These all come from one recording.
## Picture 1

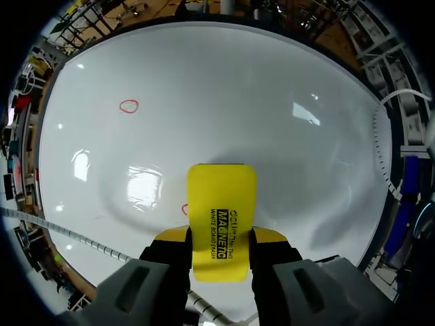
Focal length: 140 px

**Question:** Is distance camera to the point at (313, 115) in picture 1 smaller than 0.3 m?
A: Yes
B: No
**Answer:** A

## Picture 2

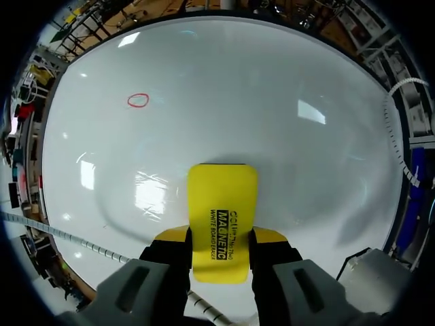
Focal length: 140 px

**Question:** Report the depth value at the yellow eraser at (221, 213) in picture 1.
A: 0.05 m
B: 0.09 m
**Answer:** B

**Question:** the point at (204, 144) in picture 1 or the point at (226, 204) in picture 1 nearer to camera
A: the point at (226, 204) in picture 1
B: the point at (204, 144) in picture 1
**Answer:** A

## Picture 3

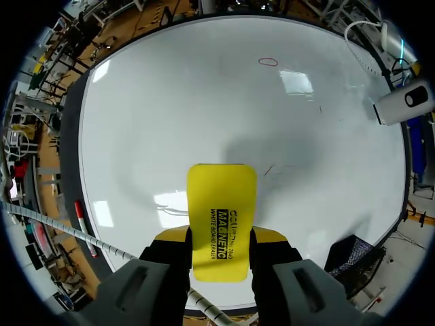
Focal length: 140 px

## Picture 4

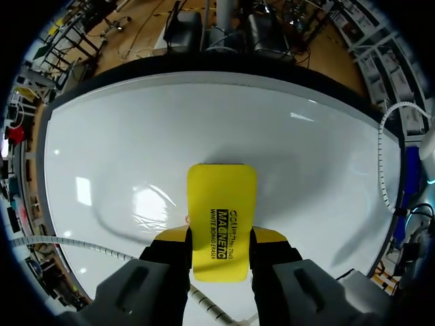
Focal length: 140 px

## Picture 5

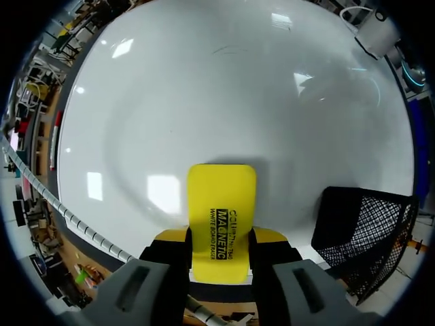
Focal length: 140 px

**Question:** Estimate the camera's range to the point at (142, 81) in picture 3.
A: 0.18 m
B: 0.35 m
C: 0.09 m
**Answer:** A

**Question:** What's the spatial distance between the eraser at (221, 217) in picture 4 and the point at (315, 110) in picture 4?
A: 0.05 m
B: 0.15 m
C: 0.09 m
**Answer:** B

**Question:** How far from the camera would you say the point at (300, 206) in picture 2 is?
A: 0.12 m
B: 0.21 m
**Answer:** A

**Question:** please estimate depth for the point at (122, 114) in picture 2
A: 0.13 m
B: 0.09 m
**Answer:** A

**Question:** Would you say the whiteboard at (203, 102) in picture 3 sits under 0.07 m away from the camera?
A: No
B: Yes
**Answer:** A

